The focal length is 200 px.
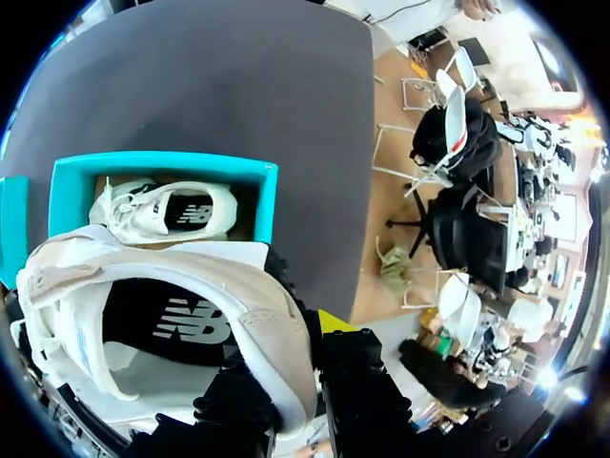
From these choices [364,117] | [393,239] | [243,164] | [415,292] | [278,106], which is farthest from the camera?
[415,292]

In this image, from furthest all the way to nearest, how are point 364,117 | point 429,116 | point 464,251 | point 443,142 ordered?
point 464,251, point 429,116, point 443,142, point 364,117

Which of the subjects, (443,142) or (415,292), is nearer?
(443,142)

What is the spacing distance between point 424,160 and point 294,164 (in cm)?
89.0

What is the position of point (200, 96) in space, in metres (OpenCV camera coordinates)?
(-0.198, -0.265, 0.286)

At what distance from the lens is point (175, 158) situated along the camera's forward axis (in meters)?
0.185

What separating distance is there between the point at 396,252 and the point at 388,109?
1135mm

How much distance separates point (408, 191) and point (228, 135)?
146.0 cm

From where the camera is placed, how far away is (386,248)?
140.0 cm

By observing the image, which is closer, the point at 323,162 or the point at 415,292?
the point at 323,162

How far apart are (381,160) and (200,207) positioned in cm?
134.3

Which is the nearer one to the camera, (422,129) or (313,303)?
(313,303)

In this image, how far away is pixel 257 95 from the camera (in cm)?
32.2

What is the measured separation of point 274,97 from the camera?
1.089 feet

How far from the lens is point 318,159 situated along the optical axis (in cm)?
37.7

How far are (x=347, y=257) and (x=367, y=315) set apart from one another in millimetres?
1229

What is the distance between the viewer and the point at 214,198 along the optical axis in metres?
0.222

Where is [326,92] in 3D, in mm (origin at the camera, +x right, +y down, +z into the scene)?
(51, -312, 363)

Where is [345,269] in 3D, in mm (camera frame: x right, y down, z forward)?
(92, 77, 425)

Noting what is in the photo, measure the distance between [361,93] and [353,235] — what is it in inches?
13.74

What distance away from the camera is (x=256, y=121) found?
0.330m

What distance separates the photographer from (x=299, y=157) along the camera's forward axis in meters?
0.364

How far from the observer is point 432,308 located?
1.608 metres
